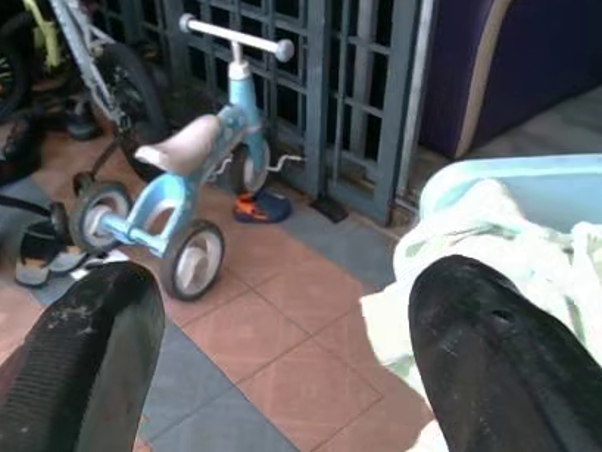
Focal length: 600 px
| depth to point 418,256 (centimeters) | 42.7 |
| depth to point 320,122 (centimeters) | 143.8 |
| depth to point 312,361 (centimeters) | 114.7 |
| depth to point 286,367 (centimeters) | 113.4 |
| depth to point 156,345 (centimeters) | 10.1 |
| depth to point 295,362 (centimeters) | 114.4 |
